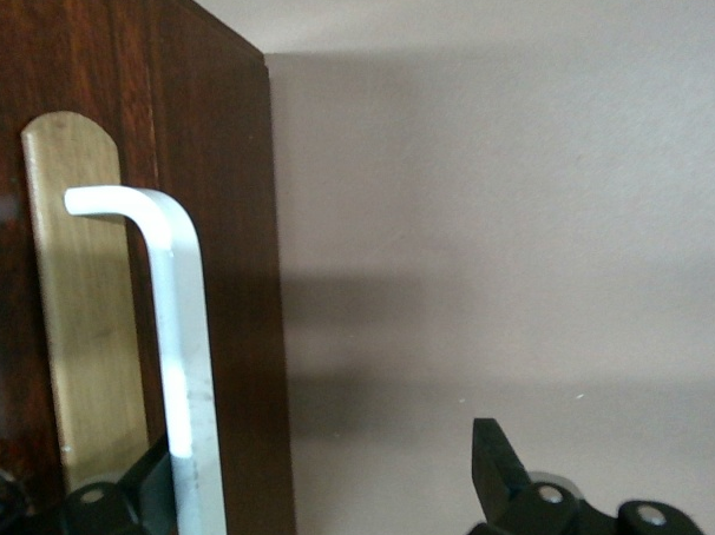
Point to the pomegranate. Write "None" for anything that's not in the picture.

None

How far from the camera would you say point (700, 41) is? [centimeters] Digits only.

21

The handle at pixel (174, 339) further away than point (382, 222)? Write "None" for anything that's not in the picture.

no

